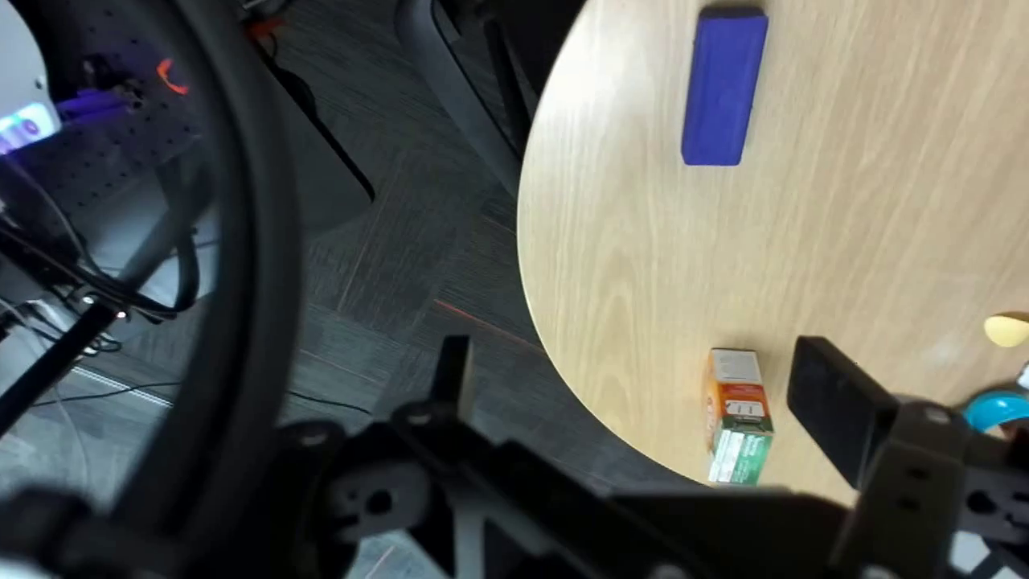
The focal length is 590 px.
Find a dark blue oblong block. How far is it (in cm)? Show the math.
Location: (724, 88)
Endpoints: (689, 81), (754, 91)
Apparent size = √((754 − 689)² + (91 − 81)²) = 66 px
True size ≈ 5.5 cm
Depth = focal length × true size ÷ apparent size = 590 × 5.5 ÷ 66 = 49.2 cm
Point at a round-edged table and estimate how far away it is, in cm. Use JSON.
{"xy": [612, 242], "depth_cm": 61.8}
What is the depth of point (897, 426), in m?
0.113
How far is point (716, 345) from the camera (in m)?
0.687
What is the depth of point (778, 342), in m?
0.675
